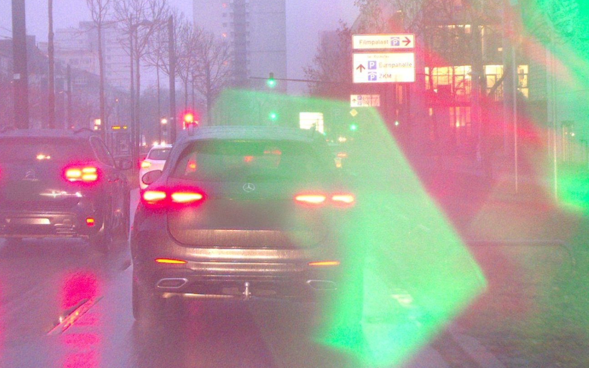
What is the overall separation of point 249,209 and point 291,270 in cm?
55

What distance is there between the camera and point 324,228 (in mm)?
11571

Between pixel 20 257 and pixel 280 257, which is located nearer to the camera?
pixel 280 257

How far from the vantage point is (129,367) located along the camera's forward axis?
37.3ft

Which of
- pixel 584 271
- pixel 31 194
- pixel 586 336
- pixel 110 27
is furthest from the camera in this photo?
pixel 110 27

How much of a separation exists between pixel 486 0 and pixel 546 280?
1337 inches

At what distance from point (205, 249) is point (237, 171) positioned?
0.62 meters

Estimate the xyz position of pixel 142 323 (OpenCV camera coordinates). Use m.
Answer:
(-1.13, 1.03, 11.51)

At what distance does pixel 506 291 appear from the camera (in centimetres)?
1484

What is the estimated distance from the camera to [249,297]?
1153 cm

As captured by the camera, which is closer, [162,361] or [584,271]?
[162,361]

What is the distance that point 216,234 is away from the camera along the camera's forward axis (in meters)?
11.6

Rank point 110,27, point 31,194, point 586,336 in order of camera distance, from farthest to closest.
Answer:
point 110,27 > point 31,194 > point 586,336

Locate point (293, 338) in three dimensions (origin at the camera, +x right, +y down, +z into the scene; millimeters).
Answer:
(-10, 1132, 11516)

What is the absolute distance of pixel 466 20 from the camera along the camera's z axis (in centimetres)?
4880

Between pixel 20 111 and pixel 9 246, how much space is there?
168 cm

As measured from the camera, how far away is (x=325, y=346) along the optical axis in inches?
454

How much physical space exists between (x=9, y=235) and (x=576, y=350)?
10137 millimetres

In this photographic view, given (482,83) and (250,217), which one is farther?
(482,83)

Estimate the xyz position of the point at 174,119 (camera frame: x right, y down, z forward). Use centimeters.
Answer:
(-89, -48, 1156)

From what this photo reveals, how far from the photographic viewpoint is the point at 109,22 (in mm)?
54553

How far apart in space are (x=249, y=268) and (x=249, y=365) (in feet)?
2.33

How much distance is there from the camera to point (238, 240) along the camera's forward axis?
1154 cm
